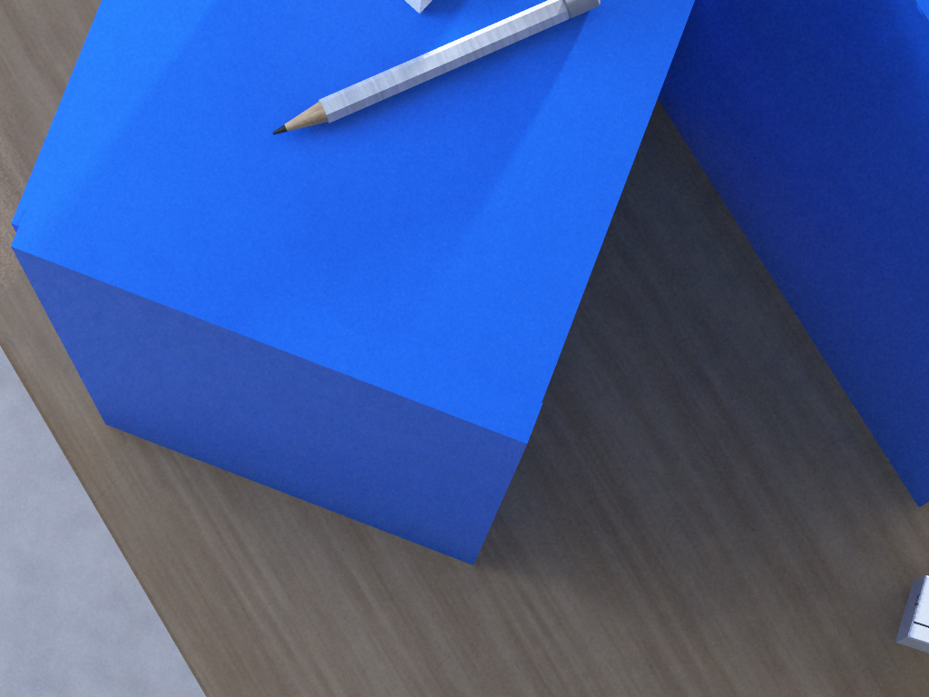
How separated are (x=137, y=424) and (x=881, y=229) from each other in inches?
17.81

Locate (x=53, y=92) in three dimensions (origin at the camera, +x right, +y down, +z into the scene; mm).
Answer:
(-236, -147, 2096)

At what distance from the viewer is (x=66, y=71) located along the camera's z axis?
2098mm

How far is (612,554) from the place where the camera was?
2069mm

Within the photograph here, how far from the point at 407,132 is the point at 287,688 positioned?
2.084 ft

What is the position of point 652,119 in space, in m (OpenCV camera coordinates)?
(0.109, -0.132, 2.106)

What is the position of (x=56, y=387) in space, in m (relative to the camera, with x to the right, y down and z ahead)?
(-0.232, 0.022, 2.072)

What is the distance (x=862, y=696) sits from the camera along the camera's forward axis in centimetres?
206.3

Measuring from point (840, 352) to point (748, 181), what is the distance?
4.46 inches

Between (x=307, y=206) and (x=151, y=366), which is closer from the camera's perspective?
(x=307, y=206)

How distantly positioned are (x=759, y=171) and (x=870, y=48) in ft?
1.171

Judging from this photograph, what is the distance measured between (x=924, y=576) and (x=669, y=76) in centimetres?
31.3

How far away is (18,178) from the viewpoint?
2.088m

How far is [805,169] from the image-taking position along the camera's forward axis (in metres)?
1.858

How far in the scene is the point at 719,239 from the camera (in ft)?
6.880

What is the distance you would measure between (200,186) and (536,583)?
635 millimetres

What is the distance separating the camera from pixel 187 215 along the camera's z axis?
1.479 metres

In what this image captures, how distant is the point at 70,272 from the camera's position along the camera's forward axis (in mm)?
1485

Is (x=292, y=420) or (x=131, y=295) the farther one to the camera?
(x=292, y=420)

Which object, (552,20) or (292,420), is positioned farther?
(292,420)

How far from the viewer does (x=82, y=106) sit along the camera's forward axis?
1.484 m
